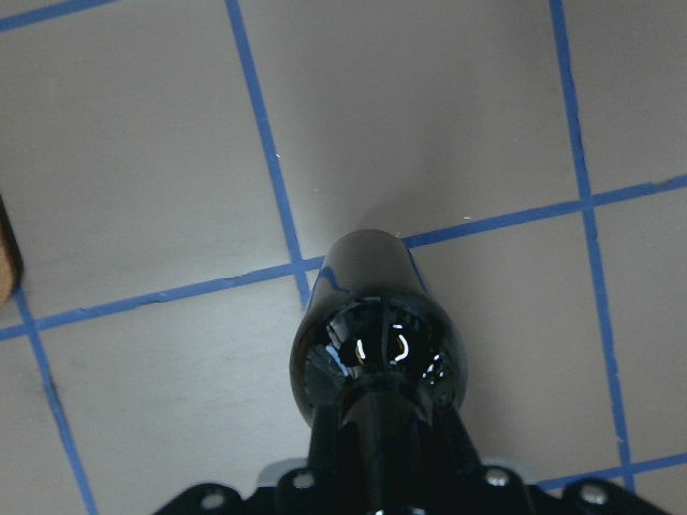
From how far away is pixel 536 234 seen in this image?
422 mm

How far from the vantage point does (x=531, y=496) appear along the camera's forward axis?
4.37 inches

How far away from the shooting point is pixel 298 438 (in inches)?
17.92

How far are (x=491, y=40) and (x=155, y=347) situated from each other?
0.390 meters

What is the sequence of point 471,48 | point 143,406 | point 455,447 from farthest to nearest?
point 143,406 > point 471,48 > point 455,447

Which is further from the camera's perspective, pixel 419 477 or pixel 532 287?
pixel 532 287

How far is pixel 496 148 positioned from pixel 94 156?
34.0 centimetres

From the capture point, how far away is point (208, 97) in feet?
1.361

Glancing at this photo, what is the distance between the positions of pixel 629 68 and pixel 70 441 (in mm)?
590

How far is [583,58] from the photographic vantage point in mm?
400

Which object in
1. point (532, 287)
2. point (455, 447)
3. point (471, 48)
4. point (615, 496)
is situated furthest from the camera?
point (532, 287)

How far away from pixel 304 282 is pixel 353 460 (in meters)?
0.309

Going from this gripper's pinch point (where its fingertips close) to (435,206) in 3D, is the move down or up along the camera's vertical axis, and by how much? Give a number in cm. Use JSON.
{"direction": "up", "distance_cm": 10.1}

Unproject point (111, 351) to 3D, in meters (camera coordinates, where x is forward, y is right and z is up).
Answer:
(0.449, -0.215, -0.086)

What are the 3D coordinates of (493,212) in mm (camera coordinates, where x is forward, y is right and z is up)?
(421, 123, 37)

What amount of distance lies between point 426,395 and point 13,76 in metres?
0.443

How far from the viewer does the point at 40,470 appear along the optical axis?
1.538 feet

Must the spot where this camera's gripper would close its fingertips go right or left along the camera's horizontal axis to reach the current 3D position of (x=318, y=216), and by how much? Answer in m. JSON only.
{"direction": "left", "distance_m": 0.038}

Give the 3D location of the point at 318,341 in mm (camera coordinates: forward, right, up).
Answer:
(191, -12, -33)

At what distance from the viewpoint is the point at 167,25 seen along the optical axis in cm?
40.7

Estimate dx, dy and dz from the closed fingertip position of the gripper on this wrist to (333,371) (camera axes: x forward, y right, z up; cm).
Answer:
(2.2, -1.7, 1.6)

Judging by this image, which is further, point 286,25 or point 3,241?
point 3,241

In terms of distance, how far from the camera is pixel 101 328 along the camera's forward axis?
17.58 inches

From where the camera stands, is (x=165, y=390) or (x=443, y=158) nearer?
(x=443, y=158)

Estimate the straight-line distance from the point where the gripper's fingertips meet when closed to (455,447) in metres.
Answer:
0.035

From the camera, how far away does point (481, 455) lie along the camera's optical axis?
0.452 m

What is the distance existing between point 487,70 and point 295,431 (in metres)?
0.355
